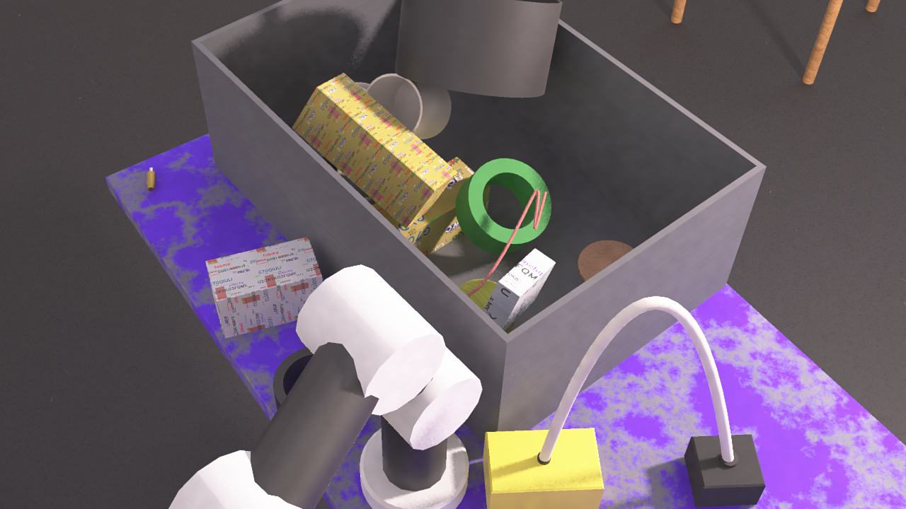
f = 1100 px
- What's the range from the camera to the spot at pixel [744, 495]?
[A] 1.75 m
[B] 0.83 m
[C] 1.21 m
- C
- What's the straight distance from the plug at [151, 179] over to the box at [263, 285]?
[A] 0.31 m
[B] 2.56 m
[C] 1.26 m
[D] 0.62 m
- A
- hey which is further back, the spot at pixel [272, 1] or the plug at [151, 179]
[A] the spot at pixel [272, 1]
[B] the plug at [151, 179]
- A
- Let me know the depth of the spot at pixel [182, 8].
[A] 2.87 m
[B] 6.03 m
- A
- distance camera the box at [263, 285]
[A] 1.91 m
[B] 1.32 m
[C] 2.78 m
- B
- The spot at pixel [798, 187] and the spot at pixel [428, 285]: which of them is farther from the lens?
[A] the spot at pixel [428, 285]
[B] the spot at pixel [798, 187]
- B
